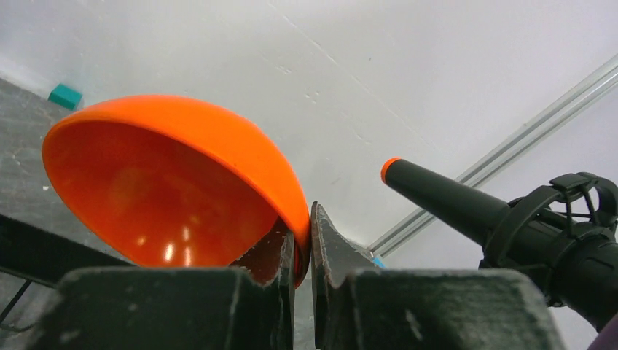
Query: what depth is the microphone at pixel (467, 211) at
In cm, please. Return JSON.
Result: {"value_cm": 22.7}
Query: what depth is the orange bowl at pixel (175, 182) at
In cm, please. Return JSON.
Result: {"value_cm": 16.7}
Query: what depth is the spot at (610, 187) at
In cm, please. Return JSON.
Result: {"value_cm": 17.7}
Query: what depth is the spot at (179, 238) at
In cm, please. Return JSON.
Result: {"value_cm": 17.2}
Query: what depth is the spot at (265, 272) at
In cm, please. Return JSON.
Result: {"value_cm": 7.3}
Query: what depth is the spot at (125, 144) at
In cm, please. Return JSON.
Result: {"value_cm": 14.2}
